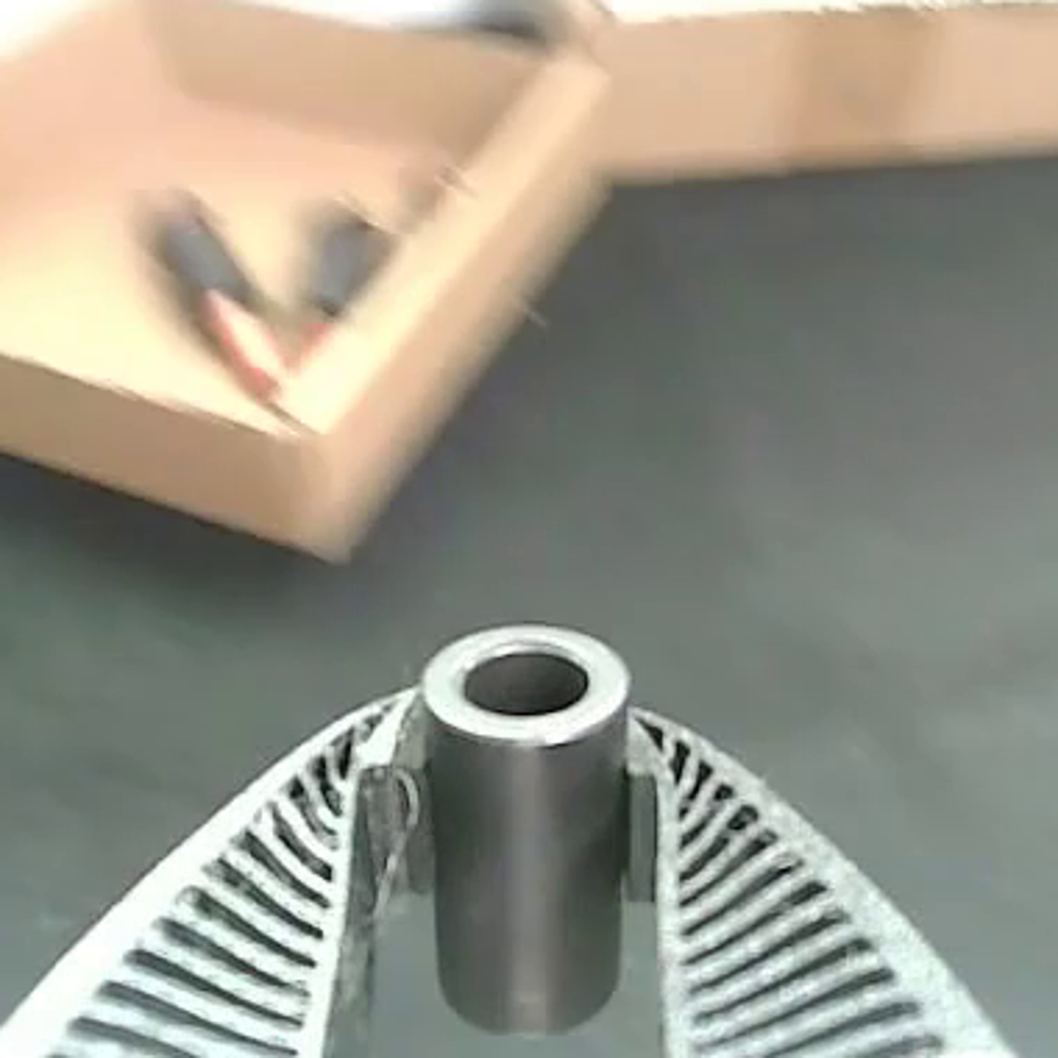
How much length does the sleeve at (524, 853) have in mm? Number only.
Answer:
41
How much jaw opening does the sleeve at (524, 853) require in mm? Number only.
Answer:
19
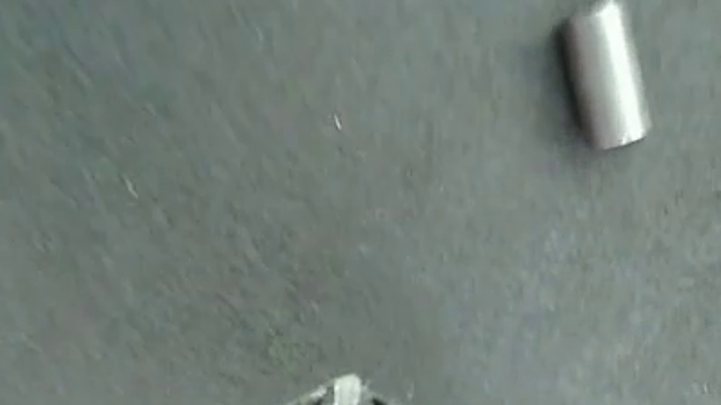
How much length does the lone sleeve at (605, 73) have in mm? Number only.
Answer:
38
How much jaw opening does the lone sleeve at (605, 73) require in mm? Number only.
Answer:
18
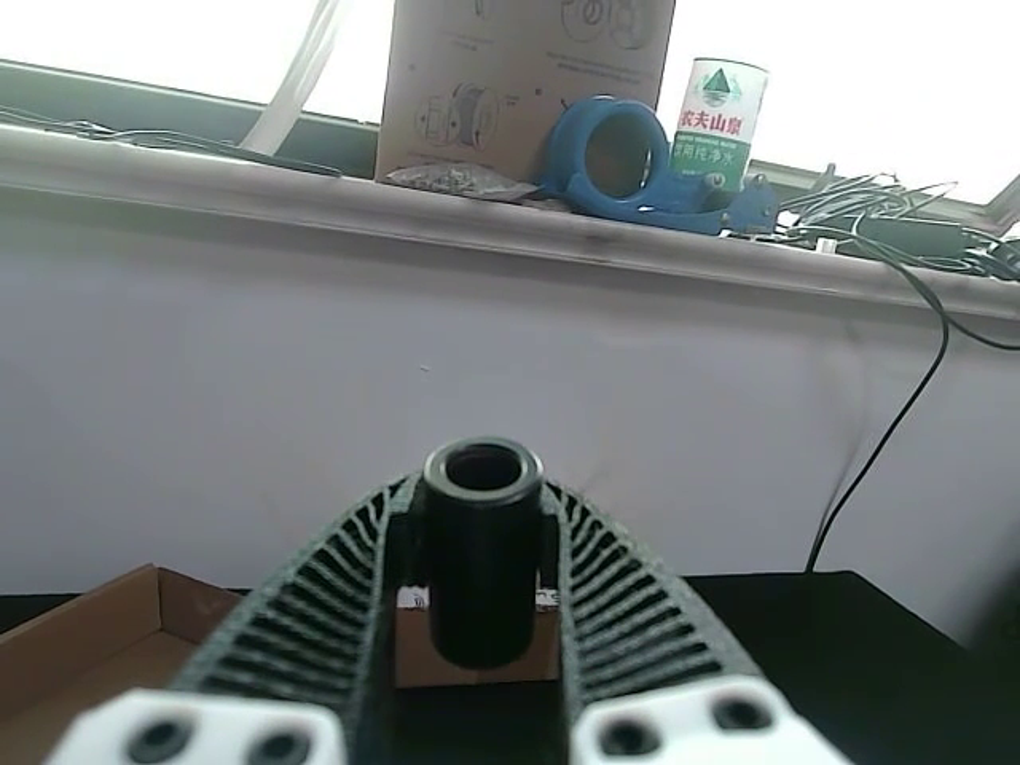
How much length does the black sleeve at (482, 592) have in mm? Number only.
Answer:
42
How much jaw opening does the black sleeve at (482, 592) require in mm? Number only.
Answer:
21
